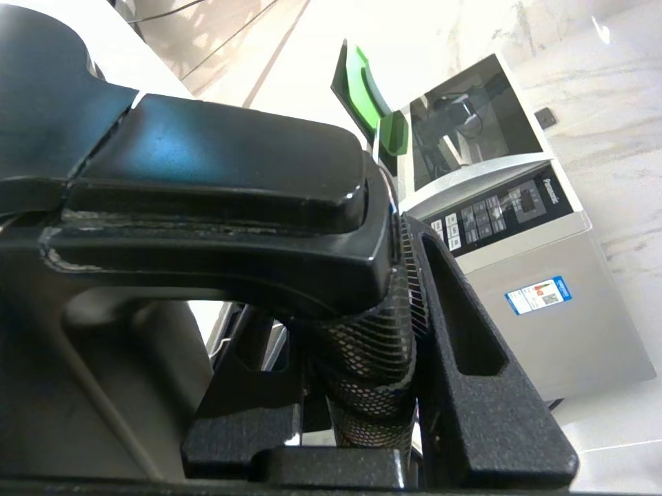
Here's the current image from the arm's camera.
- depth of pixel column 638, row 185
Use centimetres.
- 88.9 centimetres
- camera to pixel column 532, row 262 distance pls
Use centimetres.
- 49.8 centimetres
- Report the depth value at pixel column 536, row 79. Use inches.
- 53.8 inches
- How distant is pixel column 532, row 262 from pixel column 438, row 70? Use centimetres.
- 122.9 centimetres
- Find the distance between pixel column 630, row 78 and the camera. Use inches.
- 43.6 inches
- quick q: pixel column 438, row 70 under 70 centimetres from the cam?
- No
